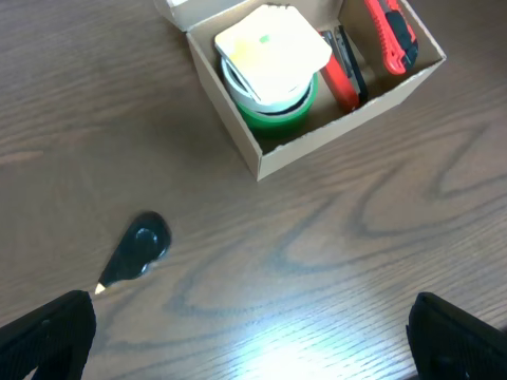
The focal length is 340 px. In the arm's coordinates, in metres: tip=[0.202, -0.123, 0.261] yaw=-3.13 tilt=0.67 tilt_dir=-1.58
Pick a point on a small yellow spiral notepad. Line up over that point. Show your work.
Small yellow spiral notepad: pixel (275, 51)
Where the gripper would land: (243, 276)
Error right in the picture ≈ 0.025 m
Error up in the picture ≈ 0.198 m
Picture right, in the arm's axes = (cos(yaw), sin(yaw)) = (cos(-3.13), sin(-3.13)) = (-1.000, -0.012)
Picture up, in the arm's axes = (-sin(yaw), cos(yaw)) = (0.012, -1.000)
Move = error right × picture right + error up × picture up = 0.025 × (-1.000, -0.012) + 0.198 × (0.012, -1.000) = (-0.023, -0.198) m
Target = tip + move = (0.202, -0.123) + (-0.023, -0.198) = (0.179, -0.321) m
Distance to move = √((-0.023)² + (-0.198)²) = 0.199 m
Lined up before moving (within 0.02 m)? 0.199 ≥ 0.02, so no
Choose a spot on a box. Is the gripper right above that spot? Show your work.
Box: pixel (202, 17)
Where the gripper would land: (243, 276)
Error right in the picture ≈ -0.040 m
Error up in the picture ≈ 0.230 m
Picture right, in the arm's axes = (cos(yaw), sin(yaw)) = (cos(-3.13), sin(-3.13)) = (-1.000, -0.012)
Picture up, in the arm's axes = (-sin(yaw), cos(yaw)) = (0.012, -1.000)
Move = error right × picture right + error up × picture up = -0.040 × (-1.000, -0.012) + 0.230 × (0.012, -1.000) = (0.043, -0.230) m
Target = tip + move = (0.202, -0.123) + (0.043, -0.230) = (0.245, -0.353) m
Distance to move = √(0.043² + (-0.230)²) = 0.234 m
Lined up (within 0.02 m)? 0.234 ≥ 0.02, so no
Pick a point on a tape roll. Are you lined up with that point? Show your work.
Tape roll: pixel (242, 98)
Where the gripper would land: (243, 276)
Error right in the picture ≈ -0.003 m
Error up in the picture ≈ 0.160 m
Picture right, in the arm's axes = (cos(yaw), sin(yaw)) = (cos(-3.13), sin(-3.13)) = (-1.000, -0.012)
Picture up, in the arm's axes = (-sin(yaw), cos(yaw)) = (0.012, -1.000)
Move = error right × picture right + error up × picture up = -0.003 × (-1.000, -0.012) + 0.160 × (0.012, -1.000) = (0.005, -0.160) m
Target = tip + move = (0.202, -0.123) + (0.005, -0.160) = (0.207, -0.283) m
Distance to move = √(0.005² + (-0.160)²) = 0.160 m
Lined up (within 0.02 m)? 0.160 ≥ 0.02, so no
